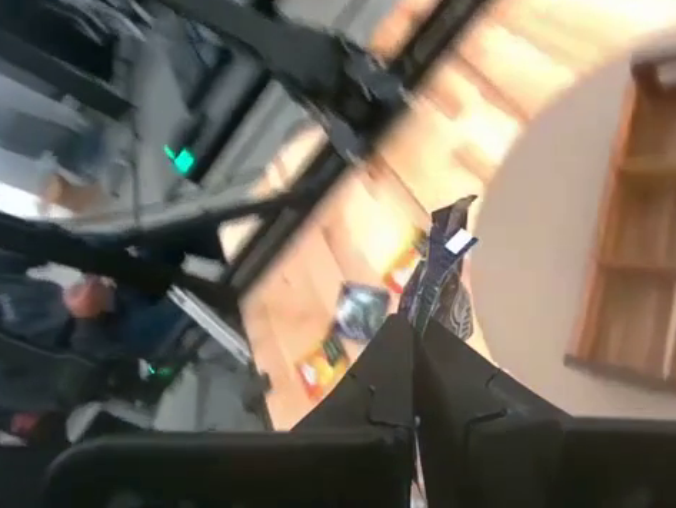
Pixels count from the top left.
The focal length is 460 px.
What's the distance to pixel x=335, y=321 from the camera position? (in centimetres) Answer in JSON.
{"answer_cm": 57.8}

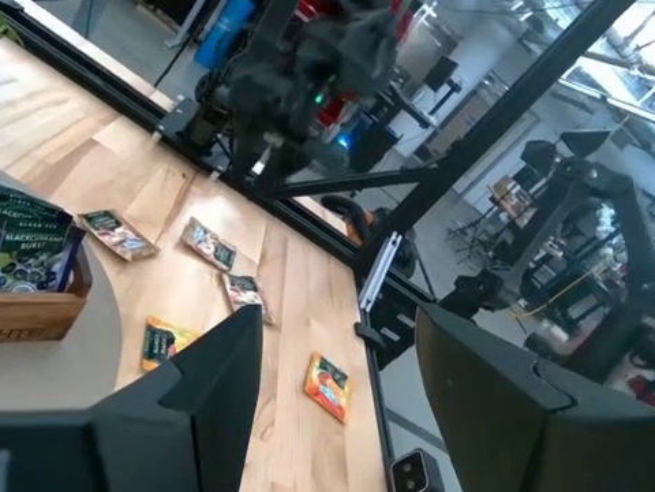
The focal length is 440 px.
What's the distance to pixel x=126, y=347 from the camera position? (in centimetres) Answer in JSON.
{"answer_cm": 37.5}

